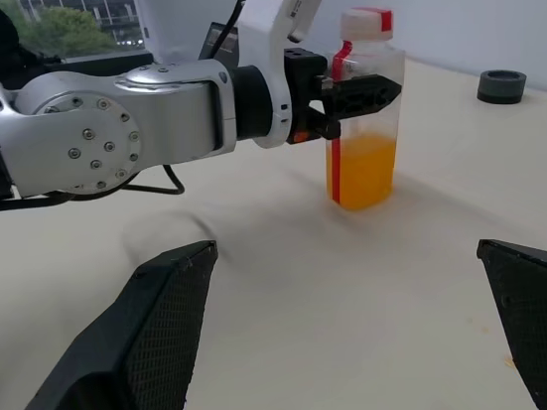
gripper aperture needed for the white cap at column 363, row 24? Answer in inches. 0.9 inches
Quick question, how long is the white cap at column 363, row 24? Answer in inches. 1.5 inches
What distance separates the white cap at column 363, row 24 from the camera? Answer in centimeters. 29.0 centimeters
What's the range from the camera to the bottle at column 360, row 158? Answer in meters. 0.334 meters
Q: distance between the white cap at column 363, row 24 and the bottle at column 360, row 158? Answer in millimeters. 104 millimeters
